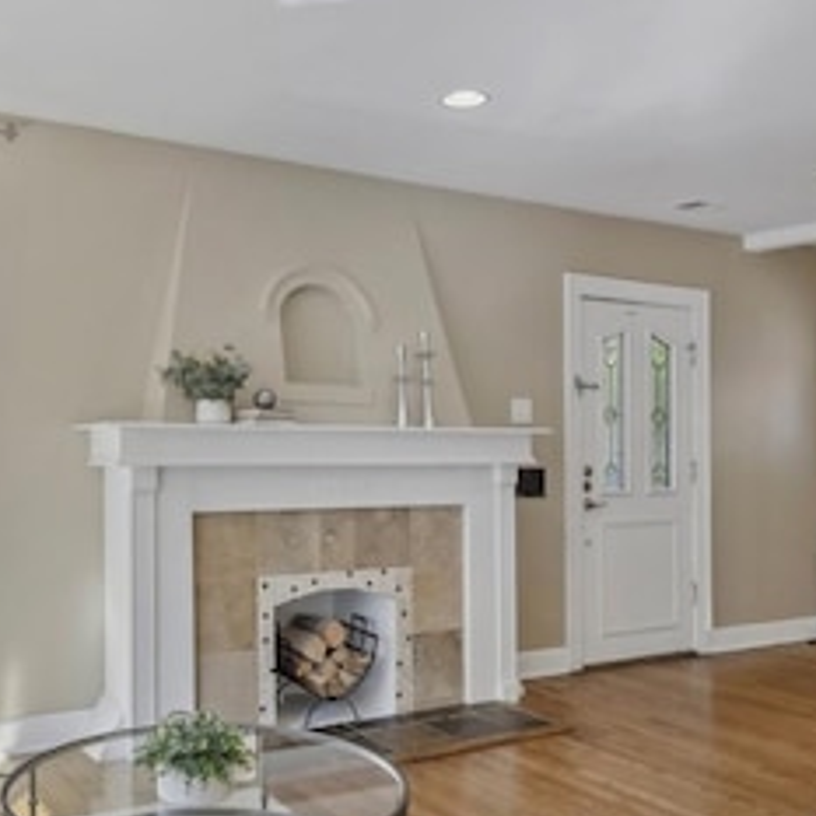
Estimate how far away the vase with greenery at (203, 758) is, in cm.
242.4
